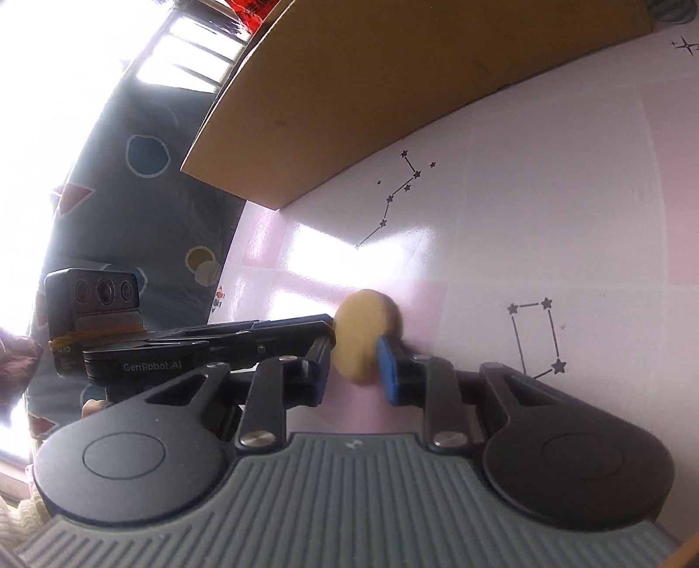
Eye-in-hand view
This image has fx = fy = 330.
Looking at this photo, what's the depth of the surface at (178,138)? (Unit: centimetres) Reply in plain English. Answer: The camera sees the surface at (178,138) at a depth of 124.9 cm.
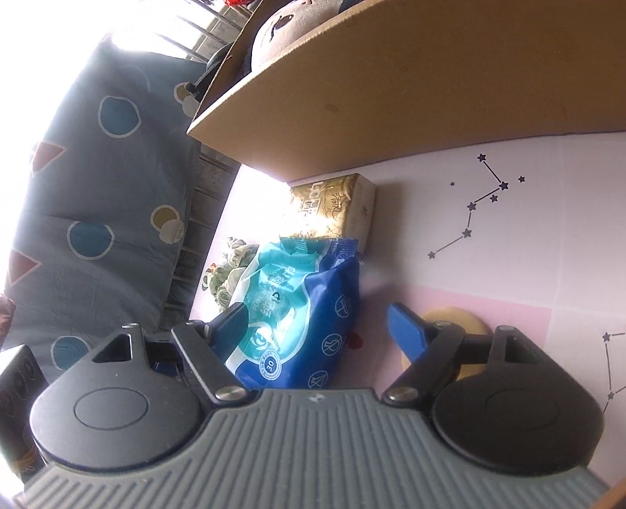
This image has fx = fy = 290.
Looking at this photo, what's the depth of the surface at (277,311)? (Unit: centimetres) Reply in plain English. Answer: The camera sees the surface at (277,311) at a depth of 18.3 cm.
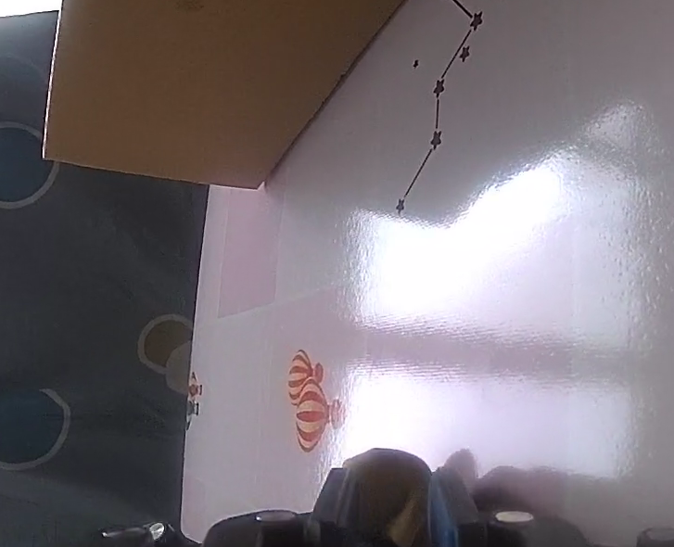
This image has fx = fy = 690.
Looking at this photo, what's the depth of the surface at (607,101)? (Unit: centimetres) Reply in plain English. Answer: The camera sees the surface at (607,101) at a depth of 14.6 cm.
